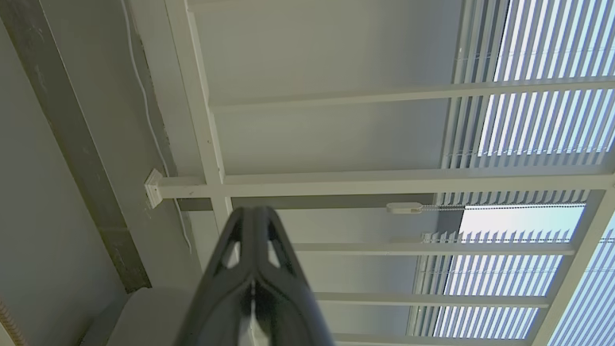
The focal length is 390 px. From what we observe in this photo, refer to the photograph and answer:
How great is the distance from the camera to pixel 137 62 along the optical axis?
0.837 metres

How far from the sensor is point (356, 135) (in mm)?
1074

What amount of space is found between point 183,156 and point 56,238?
48.4 centimetres

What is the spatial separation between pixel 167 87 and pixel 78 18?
0.360 m

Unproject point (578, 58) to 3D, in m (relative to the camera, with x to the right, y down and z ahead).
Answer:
(0.529, -0.225, 0.860)

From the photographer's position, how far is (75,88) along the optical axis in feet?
1.946

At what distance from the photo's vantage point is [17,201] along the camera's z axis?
1.763 ft

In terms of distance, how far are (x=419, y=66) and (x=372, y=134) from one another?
0.657 feet

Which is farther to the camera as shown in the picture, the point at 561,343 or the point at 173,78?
the point at 561,343

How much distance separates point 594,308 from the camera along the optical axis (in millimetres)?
1263

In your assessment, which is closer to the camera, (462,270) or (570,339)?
(462,270)

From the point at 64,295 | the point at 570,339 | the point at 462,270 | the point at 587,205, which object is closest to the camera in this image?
the point at 64,295

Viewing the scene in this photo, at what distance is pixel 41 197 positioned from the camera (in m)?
0.592

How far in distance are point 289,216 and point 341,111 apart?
0.341 m

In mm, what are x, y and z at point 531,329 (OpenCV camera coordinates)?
(635, 451, 1184)

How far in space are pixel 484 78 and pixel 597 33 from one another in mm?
203

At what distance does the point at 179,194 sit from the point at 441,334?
94.5cm

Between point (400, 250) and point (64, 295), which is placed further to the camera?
point (400, 250)

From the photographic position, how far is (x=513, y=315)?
1.213 metres

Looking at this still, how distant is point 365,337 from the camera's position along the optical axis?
118.1 centimetres

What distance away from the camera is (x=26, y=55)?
0.550 m

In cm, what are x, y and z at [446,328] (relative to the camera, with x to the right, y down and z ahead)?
(42.6, 48.7, 125.7)

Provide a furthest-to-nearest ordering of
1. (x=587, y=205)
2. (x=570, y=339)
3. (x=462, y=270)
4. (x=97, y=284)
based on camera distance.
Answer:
(x=570, y=339) → (x=462, y=270) → (x=587, y=205) → (x=97, y=284)
